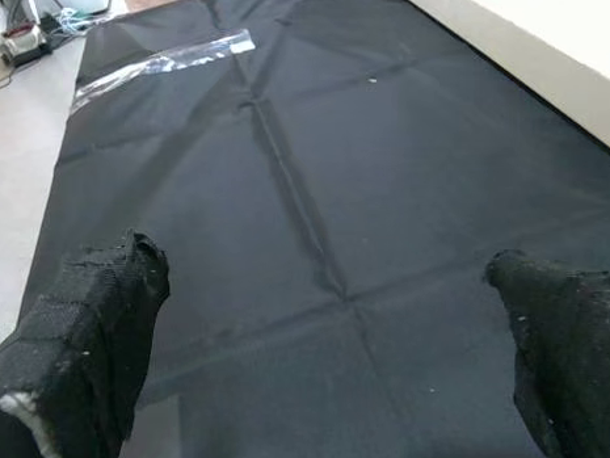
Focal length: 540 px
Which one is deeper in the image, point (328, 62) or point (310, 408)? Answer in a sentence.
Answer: The farther one is point (328, 62).
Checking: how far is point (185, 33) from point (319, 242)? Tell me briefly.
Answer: Just about 0.370 meters.
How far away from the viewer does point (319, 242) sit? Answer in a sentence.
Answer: Its depth is about 0.248 meters.
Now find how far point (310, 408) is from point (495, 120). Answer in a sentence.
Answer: It comes to 0.198 meters.
